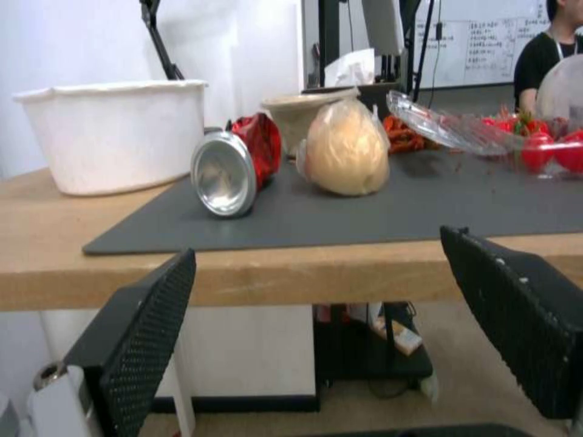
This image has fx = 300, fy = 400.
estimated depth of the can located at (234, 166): 0.232m.
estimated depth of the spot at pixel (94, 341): 0.073m.
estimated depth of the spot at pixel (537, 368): 0.074m.
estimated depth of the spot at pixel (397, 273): 0.174m.
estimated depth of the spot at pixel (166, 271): 0.098m.
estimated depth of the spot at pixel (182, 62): 0.799m.
